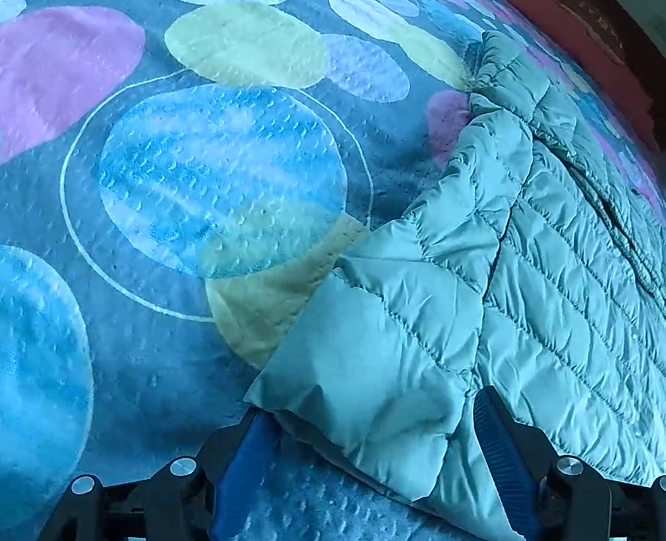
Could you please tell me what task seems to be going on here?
The gripper seems to be handling or folding a garment laid out on a bed.
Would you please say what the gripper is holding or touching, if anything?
It seems to be at the edge of a quilted teal garment, though a firm grip isn't clear.
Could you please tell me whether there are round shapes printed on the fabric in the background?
Yes, there are.
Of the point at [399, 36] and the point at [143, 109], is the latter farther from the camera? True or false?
False
